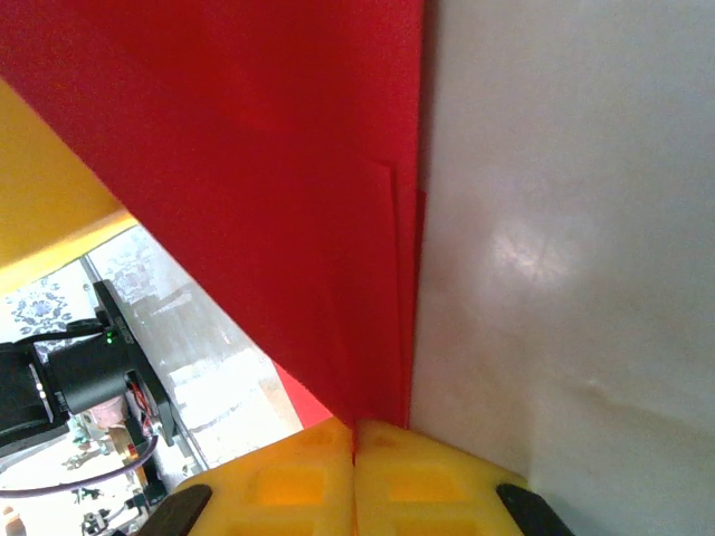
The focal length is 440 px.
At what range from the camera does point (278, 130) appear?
0.216 feet

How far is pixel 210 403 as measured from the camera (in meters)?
0.234

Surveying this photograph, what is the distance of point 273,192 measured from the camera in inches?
2.69

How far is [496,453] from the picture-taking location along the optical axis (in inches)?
2.66

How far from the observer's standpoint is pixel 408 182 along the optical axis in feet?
0.198

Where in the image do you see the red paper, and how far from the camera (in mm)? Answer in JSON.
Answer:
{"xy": [245, 168], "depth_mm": 66}

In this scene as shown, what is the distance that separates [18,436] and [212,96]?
410 millimetres

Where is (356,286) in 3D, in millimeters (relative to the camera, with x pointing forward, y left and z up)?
(72, 0, -2)

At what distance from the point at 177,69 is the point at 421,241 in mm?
42

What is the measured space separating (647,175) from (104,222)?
0.064 metres

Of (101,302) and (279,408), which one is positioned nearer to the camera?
(279,408)

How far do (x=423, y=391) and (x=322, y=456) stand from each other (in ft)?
0.067

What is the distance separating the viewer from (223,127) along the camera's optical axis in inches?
2.55

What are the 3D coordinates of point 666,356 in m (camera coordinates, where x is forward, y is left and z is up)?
(0.043, -0.031, -0.008)

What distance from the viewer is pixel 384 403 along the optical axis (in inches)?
3.18

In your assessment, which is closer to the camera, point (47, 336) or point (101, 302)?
point (47, 336)

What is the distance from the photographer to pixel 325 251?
72 millimetres

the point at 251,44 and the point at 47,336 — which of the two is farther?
the point at 47,336
